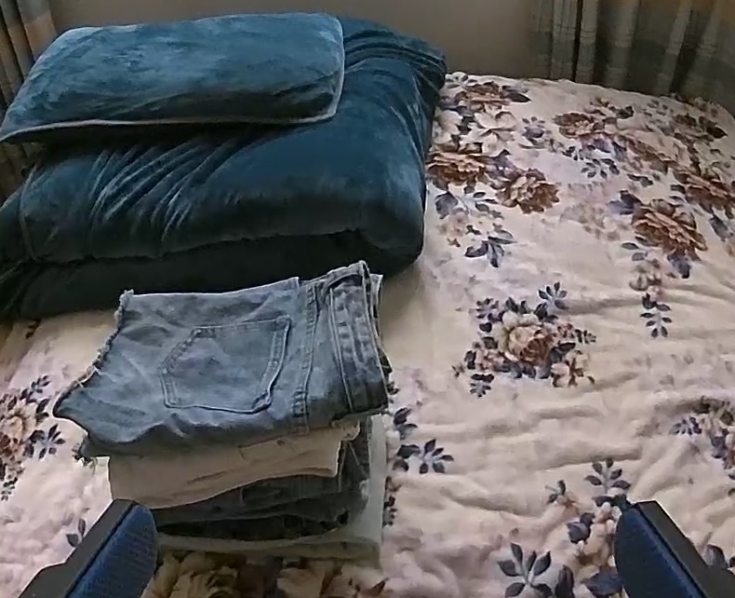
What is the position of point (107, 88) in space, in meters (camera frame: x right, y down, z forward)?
(-0.496, -0.407, 0.968)

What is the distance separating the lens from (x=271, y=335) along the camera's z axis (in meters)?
0.582

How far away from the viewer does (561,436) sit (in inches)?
29.07

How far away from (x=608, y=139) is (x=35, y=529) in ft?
4.544

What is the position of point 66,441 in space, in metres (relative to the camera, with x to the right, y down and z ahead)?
(-0.457, 0.206, 0.764)

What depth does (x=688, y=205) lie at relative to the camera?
108.0cm

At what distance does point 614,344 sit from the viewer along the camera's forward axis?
84.7 cm

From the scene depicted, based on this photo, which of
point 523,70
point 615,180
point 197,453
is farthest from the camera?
point 523,70

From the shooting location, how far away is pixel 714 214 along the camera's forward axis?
106.2 cm

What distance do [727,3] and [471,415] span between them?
150.7 centimetres

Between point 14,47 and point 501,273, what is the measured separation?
67.63 inches

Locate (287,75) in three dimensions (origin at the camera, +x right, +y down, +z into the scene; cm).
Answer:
(-14.4, -40.3, 97.5)

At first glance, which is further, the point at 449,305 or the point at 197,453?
the point at 449,305

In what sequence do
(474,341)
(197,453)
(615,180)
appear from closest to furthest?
(197,453), (474,341), (615,180)

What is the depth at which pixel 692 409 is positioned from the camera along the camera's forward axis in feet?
2.463

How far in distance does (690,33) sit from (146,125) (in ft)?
5.102

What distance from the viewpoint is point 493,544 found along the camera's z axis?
63.4cm

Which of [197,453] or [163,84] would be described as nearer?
[197,453]

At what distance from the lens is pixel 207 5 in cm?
160.1

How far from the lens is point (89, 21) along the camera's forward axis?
1.626 metres

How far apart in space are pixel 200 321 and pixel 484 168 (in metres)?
0.775

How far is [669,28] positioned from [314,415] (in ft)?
5.335
